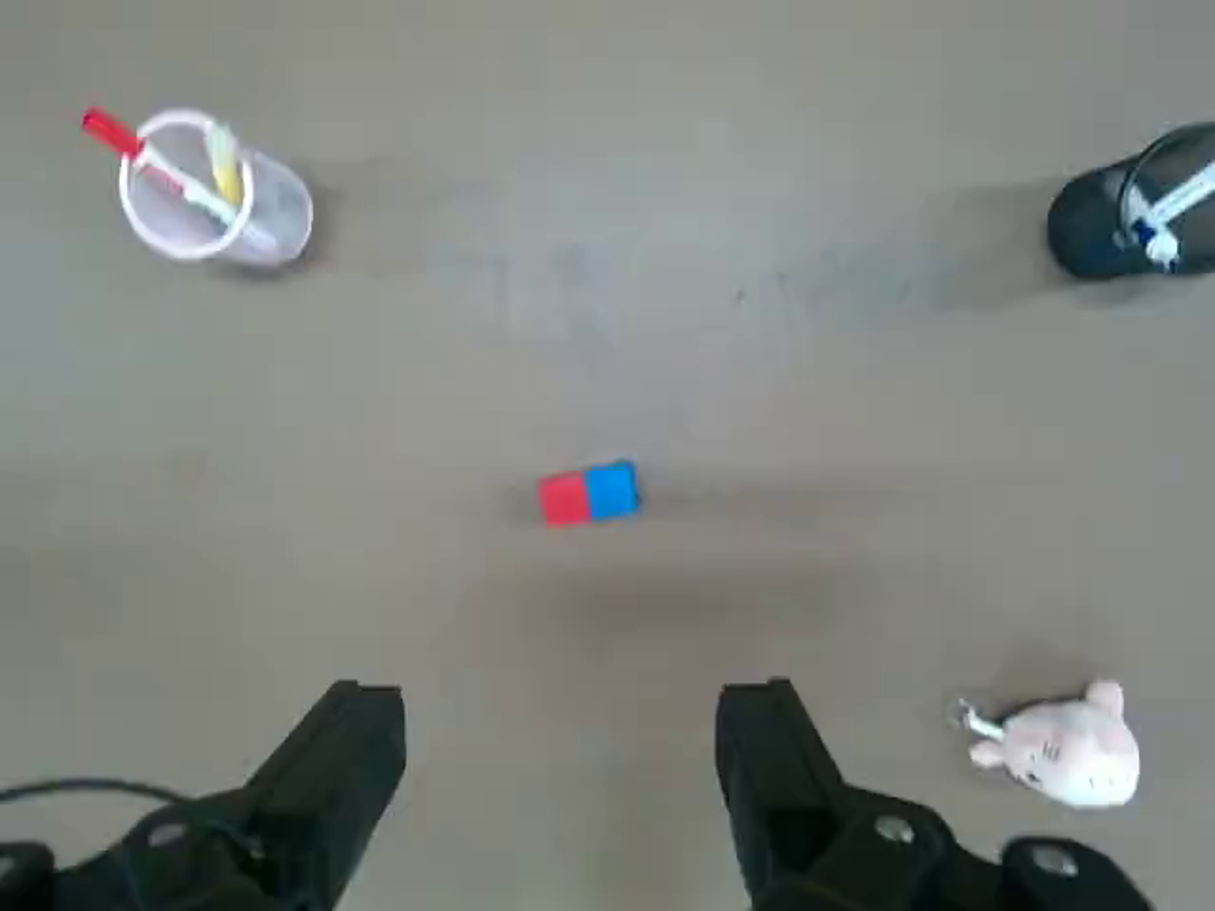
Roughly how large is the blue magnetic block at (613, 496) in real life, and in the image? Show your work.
Real size ≈ 3.9 cm
Opposite edges: (609, 465), (617, 516)
Size in pixels = √((617 − 609)² + (516 − 465)²) = 52 px
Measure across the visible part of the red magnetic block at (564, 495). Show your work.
Real size ≈ 3.7 cm
Opposite edges: (562, 476), (567, 523)
Size in pixels = √((567 − 562)² + (523 − 476)²) = 47 px
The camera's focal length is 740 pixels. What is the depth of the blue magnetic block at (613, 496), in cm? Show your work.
Distance from the camera = focal length × real size ÷ size in pixels = 740 × 3.9 ÷ 52 = 55.5 cm
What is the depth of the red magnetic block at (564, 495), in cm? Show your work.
Distance from the camera = focal length × real size ÷ size in pixels = 740 × 3.7 ÷ 47 = 58.3 cm
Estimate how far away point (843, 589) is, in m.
0.588
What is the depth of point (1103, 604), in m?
0.579
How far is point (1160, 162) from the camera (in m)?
0.450
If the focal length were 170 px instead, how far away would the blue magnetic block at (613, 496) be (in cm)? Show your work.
Distance from the camera = focal length × real size ÷ size in pixels = 170 × 3.9 ÷ 52 = 12.8 cm
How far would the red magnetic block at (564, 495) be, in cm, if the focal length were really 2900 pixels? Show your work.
Distance from the camera = focal length × real size ÷ size in pixels = 2900 × 3.7 ÷ 47 = 228.3 cm
